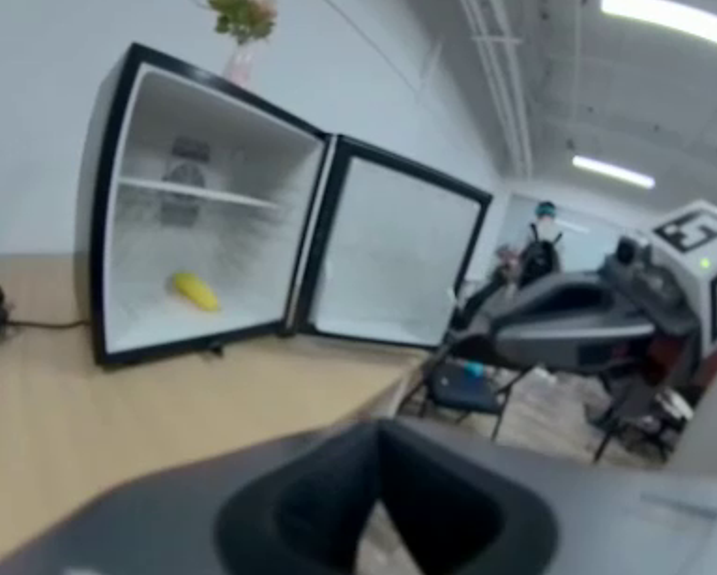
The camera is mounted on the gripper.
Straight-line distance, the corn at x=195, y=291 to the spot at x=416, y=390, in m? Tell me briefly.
As the crow flies, the corn at x=195, y=291 to the spot at x=416, y=390 is 1.240 m.
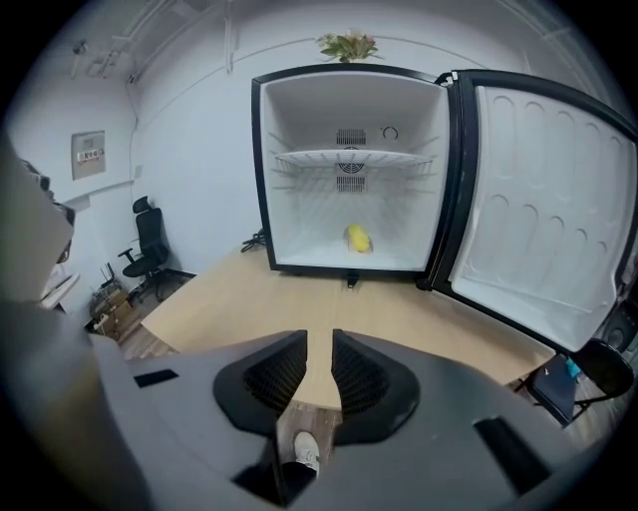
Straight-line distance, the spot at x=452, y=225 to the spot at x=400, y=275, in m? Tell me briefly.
As the crow flies, the spot at x=452, y=225 to the spot at x=400, y=275 is 0.166 m.
